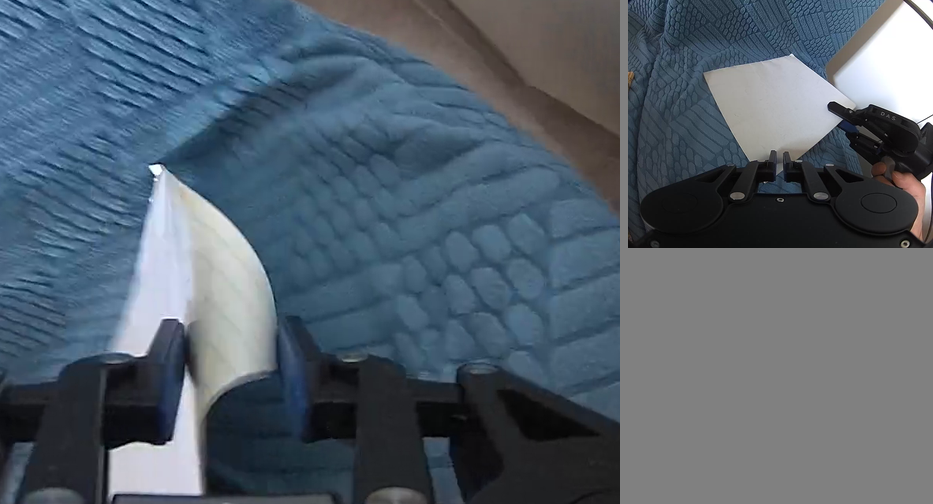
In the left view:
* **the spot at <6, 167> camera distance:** 277 mm
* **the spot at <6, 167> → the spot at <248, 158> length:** 142 mm
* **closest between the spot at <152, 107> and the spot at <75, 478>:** The spot at <75, 478>
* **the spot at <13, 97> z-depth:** 257 mm
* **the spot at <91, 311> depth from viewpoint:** 289 mm
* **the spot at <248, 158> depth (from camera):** 230 mm
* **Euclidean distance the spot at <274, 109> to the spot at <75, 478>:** 185 mm
